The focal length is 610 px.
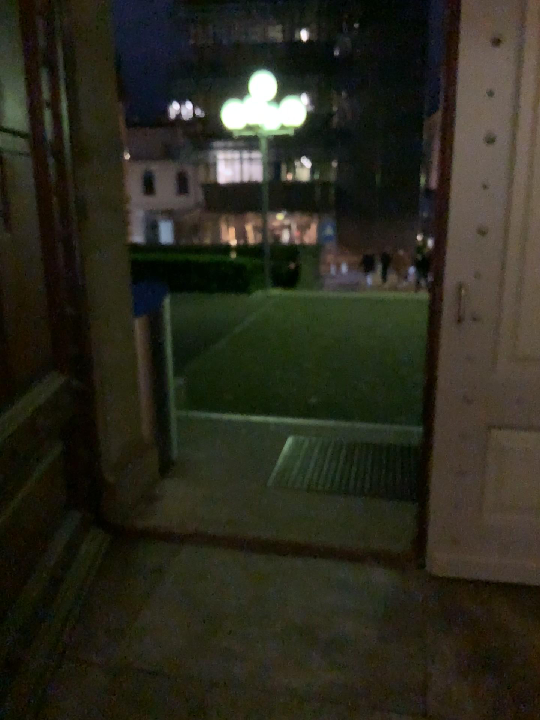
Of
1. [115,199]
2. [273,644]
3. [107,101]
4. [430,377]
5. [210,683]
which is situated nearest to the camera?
[210,683]

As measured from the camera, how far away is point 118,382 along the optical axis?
2900 millimetres

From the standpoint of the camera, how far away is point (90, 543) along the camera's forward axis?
2443mm

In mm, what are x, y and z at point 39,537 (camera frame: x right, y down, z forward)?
(-772, 623, 2055)

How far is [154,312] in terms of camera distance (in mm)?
3316

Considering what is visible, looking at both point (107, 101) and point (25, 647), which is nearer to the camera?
point (25, 647)

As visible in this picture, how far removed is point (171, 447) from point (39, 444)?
167cm

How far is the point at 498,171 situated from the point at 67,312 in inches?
64.8

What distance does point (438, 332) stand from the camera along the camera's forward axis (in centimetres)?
227

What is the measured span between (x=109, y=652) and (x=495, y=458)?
1.56m

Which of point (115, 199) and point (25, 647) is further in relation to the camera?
point (115, 199)

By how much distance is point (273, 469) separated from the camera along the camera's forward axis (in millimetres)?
3422

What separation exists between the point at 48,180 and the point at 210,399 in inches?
104

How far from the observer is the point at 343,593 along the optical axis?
2.36 m

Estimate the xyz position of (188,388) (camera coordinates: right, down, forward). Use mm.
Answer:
(-636, 285, 4832)

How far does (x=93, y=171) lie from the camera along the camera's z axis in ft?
8.59

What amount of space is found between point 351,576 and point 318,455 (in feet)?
3.78

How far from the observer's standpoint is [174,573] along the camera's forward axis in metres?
2.50

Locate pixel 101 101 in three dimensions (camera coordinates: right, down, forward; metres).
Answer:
(-0.72, -1.08, 2.62)

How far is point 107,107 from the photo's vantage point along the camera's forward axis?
2.65 m

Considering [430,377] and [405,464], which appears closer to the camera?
[430,377]

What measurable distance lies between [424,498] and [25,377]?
1.57 metres

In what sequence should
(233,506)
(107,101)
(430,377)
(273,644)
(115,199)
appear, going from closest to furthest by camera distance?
(273,644) → (430,377) → (107,101) → (115,199) → (233,506)
